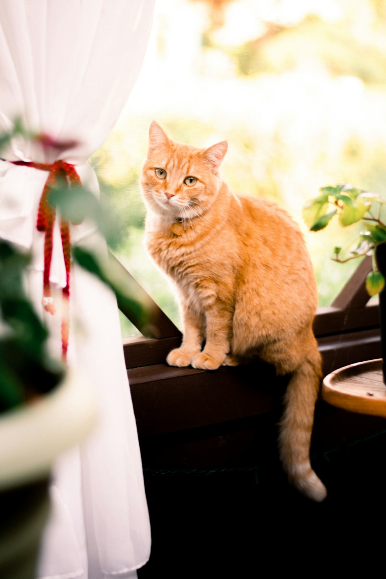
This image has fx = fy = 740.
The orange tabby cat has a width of 19.9 cm.
